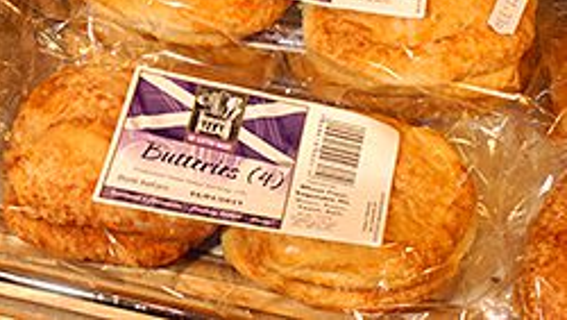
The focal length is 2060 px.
I'm curious how wide the barcode on label at (339, 153) is. No need to be exact. Tell me briefly.
17 mm

The purple label band at (187, 207) is bigger or the barcode on label at (339, 153) is bigger? Tell me briefly.
Going with the purple label band.

Calculate the distance from the barcode on label at (339, 153) to the purple label band at (187, 207). No need to be exact. Tell me briefly.
About 67 mm, straight-line.

